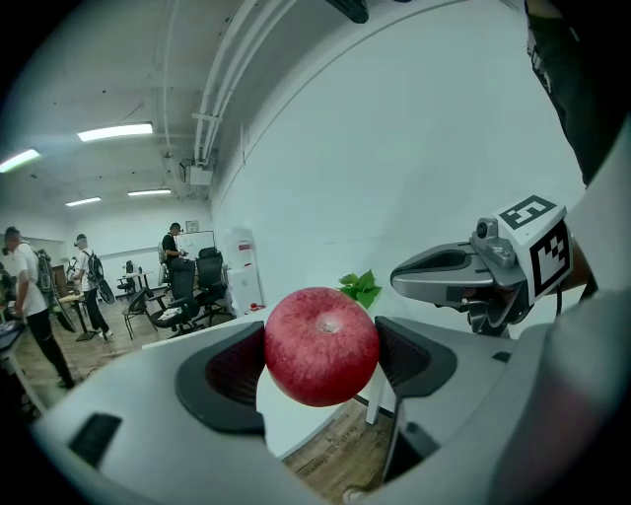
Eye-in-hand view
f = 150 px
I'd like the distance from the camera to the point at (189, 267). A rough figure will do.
That's 62 inches.
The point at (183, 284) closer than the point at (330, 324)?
nope
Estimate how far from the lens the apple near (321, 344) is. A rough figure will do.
Roughly 2 inches.
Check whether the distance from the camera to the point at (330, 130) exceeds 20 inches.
yep
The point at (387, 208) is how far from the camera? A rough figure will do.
Somewhere near 21 inches.
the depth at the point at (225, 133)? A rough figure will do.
I'd estimate 80 inches.
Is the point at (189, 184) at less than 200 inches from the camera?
yep
